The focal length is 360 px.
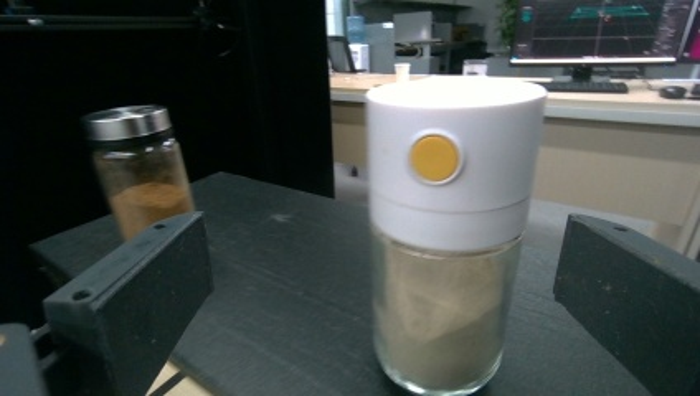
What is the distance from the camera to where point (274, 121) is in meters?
1.307

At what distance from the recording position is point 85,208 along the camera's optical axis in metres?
1.056

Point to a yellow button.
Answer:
(435, 157)

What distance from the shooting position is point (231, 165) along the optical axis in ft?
4.596

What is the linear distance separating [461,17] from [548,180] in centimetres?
478.8

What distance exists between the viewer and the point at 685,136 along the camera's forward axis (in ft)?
3.660

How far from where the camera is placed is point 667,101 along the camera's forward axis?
1.140 meters

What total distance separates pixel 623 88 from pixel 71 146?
183.8 cm

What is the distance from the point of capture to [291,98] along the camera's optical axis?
4.200 feet

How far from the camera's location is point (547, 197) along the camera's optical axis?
1419 millimetres

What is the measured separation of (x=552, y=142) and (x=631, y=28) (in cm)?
58.2

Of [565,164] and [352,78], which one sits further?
[352,78]

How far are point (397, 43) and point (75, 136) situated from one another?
14.280 ft

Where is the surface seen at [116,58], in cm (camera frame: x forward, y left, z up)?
(108.9, 71.0, 43.3)

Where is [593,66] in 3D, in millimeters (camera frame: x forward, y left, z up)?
(1511, -1041, 566)

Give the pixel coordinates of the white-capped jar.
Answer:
(449, 240)

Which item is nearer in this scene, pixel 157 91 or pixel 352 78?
pixel 157 91

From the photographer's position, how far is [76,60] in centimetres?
101.5

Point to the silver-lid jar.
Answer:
[141,169]

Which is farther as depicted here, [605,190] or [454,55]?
[454,55]
